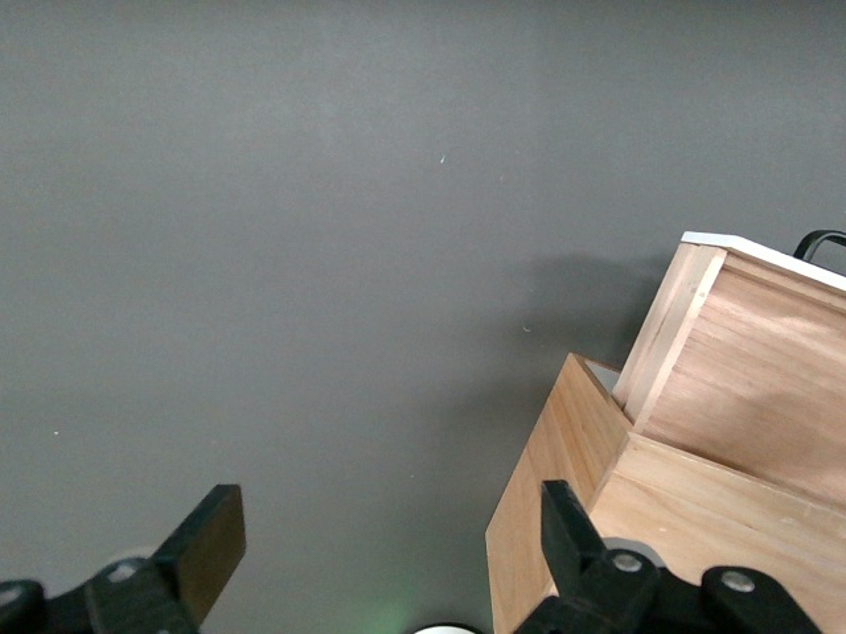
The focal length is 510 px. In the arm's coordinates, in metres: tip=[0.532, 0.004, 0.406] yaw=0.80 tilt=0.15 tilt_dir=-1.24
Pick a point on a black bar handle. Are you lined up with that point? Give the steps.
Black bar handle: pixel (814, 238)
Where the gripper would land: (443, 296)
Gap right in the picture ≈ 0.290 m
Gap up in the picture ≈ 0.070 m
Picture right, in the arm's axes = (cos(yaw), sin(yaw)) = (cos(0.80), sin(0.80)) = (0.697, 0.717)
Picture up, in the arm's axes = (-sin(yaw), cos(yaw)) = (-0.717, 0.697)
Move = gap right · picture right + gap up · picture up = 0.290 · (0.697, 0.717) + 0.070 · (-0.717, 0.697) = (0.152, 0.257) m
New position = tip + move = (0.532, 0.004) + (0.152, 0.257) = (0.684, 0.261) m
Distance to move = √(0.152² + 0.257²) = 0.299 m
Lined up (within 0.02 m)? 0.299 ≥ 0.02, so no
